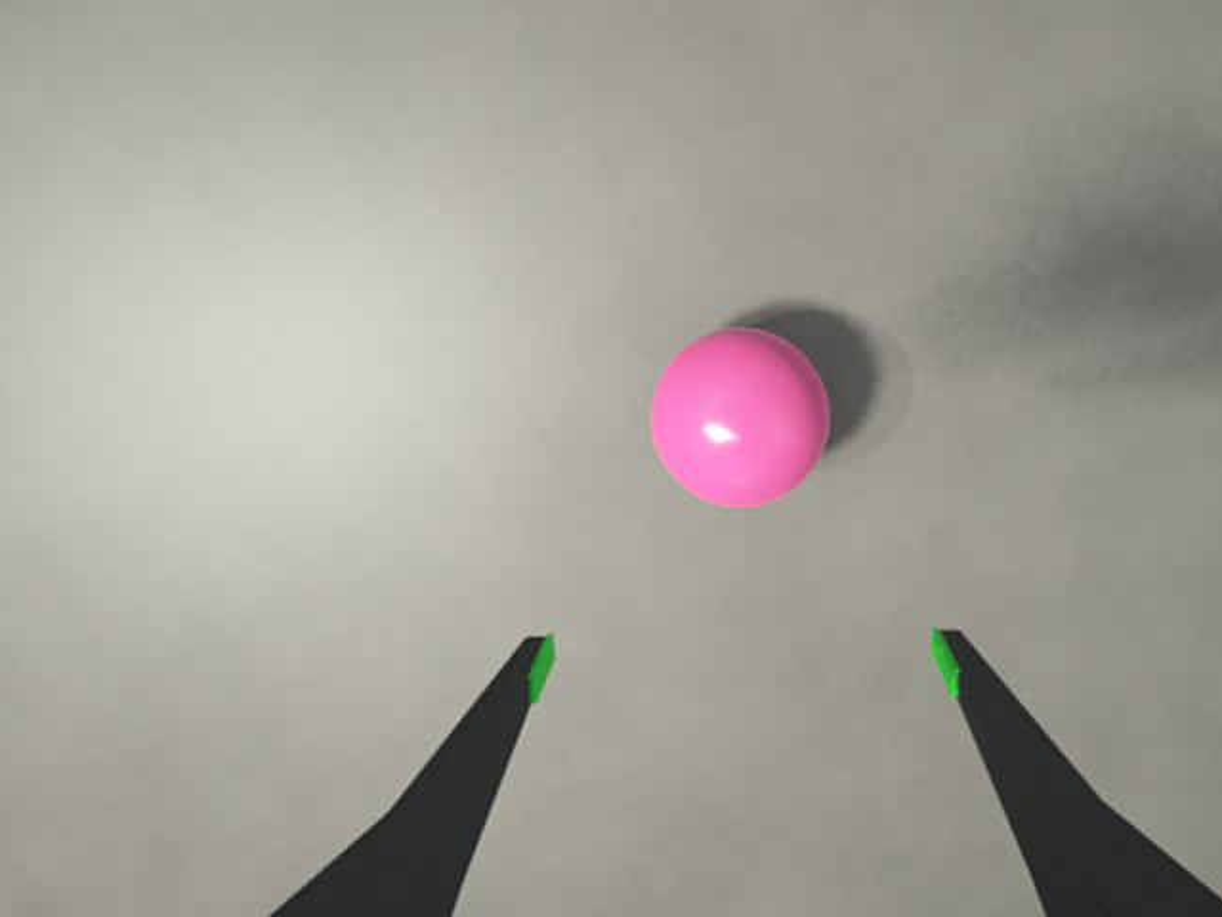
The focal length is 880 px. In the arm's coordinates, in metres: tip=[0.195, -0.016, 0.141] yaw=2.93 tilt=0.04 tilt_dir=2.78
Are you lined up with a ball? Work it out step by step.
Ball: at (739, 417)
Going straight down, the gripper lands at: (727, 465)
Gap right in the picture ~ 0.004 m
Gap up in the picture ~ 0.014 m
Picture right, in the arm's axes = (cos(yaw), sin(yaw)) = (cos(2.93), sin(2.93)) = (-0.978, 0.210)
Picture up, in the arm's axes = (-sin(yaw), cos(yaw)) = (-0.210, -0.978)
Move = gap right * picture right + gap up * picture up = 0.004 * (-0.978, 0.210) + 0.014 * (-0.210, -0.978) = (-0.007, -0.013) m
Target = tip + move = (0.195, -0.016) + (-0.007, -0.013) = (0.188, -0.029) m
Distance to move = sqrt((-0.007)**2 + (-0.013)**2) = 0.015 m
Lined up (within 0.02 m)? 0.015 < 0.02, so yes
